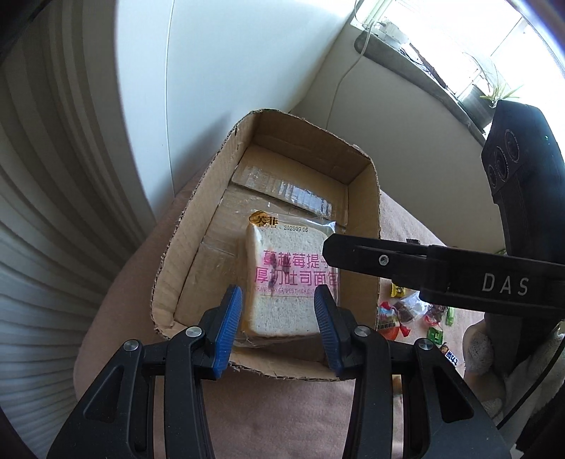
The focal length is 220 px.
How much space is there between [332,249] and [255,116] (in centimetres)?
19.4

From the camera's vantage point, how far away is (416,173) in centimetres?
64.6

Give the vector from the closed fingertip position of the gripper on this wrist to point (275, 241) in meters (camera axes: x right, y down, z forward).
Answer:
(-0.002, -0.028, 0.053)

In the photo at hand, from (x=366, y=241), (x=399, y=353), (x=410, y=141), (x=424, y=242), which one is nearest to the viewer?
(x=399, y=353)

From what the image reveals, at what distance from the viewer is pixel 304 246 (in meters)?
0.188

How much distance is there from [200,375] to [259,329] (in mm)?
90

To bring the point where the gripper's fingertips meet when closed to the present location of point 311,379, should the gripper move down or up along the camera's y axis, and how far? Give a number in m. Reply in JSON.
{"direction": "down", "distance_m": 0.065}

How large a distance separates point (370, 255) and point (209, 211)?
0.511 feet

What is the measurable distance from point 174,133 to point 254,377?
0.735 feet

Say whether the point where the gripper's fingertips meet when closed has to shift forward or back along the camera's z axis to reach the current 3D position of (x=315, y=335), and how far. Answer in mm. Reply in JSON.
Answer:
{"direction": "forward", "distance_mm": 36}

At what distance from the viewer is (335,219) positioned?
262 millimetres

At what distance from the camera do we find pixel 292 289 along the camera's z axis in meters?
0.172

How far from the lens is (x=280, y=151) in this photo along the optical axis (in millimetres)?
279

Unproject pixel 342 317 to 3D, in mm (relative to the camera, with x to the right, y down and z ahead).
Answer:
(28, 36, 86)

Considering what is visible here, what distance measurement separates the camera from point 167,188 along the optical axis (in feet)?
0.601

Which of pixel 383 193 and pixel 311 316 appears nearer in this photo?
pixel 311 316

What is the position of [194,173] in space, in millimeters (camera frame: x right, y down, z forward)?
(-99, -71, 234)

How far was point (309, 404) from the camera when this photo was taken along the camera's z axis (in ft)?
0.545

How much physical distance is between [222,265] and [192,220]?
0.177 ft

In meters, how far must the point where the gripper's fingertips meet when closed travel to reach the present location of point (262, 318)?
0.041

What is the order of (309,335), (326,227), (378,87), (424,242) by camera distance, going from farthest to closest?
(378,87) → (424,242) → (326,227) → (309,335)

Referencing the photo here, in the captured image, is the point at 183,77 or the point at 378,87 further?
the point at 378,87

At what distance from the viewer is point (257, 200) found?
23.9 cm

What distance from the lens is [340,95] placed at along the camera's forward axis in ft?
1.812

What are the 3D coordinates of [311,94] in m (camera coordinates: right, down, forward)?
(0.110, -0.460, 0.602)

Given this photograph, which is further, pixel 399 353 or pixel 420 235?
pixel 420 235

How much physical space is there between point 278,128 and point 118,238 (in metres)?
0.349
